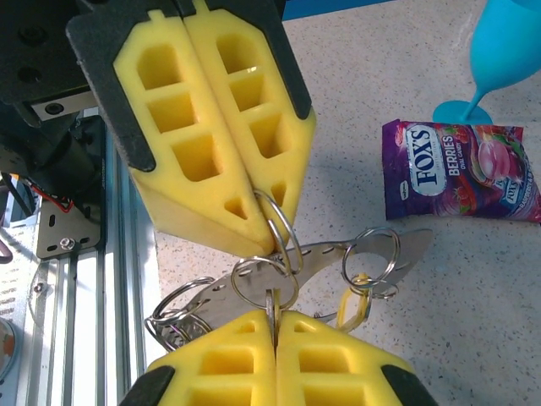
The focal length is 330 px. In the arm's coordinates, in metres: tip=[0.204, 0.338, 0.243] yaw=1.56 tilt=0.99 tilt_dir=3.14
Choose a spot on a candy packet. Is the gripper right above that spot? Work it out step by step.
Candy packet: pixel (444, 169)
Spot straight below the gripper: (279, 378)
Error right in the picture ≈ 0.182 m
Error up in the picture ≈ 0.197 m
Picture right, in the arm's axes = (cos(yaw), sin(yaw)) = (cos(1.56), sin(1.56)) = (0.011, 1.000)
Picture up, in the arm's axes = (-sin(yaw), cos(yaw)) = (-1.000, 0.011)
Move = error right · picture right + error up · picture up = 0.182 · (0.011, 1.000) + 0.197 · (-1.000, 0.011) = (-0.195, 0.184) m
Goal = tip + move = (0.204, 0.338) + (-0.195, 0.184) = (0.009, 0.522) m
Length of the move = √((-0.195)² + 0.184²) = 0.268 m
Lined up (within 0.02 m)? 0.268 ≥ 0.02, so no
